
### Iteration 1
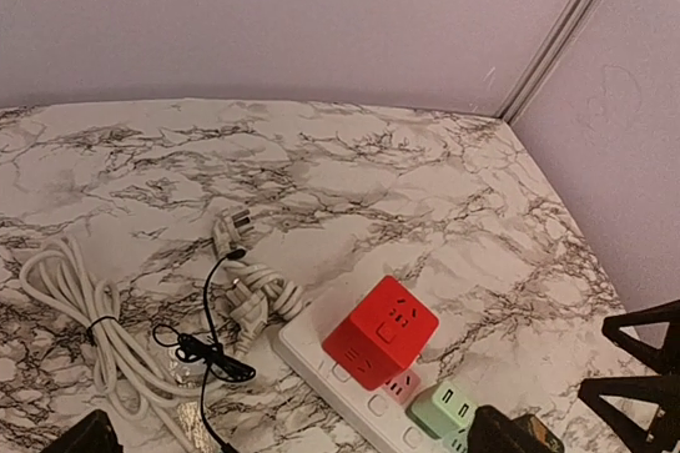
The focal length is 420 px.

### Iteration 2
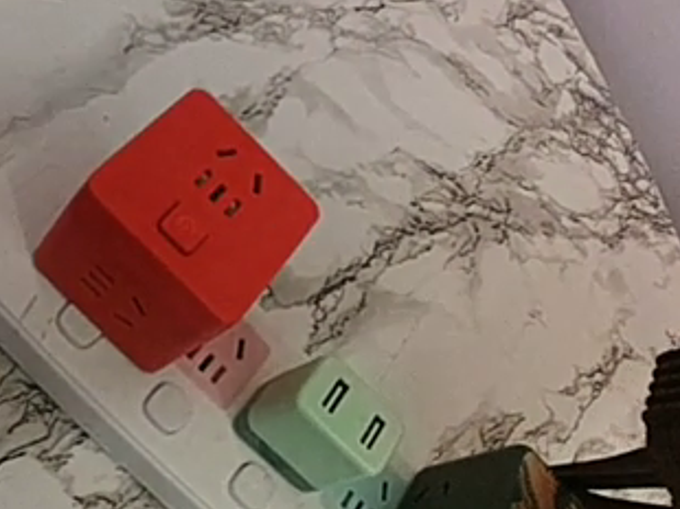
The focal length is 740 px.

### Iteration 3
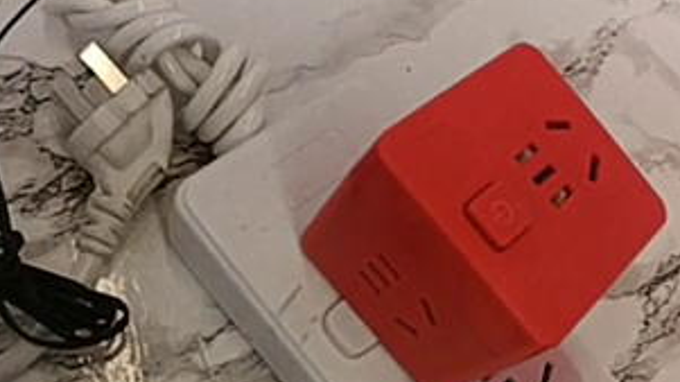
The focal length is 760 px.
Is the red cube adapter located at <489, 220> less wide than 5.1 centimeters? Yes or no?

no

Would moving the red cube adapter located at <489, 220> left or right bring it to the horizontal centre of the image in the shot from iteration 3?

left

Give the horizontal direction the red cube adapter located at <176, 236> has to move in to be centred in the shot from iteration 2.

right

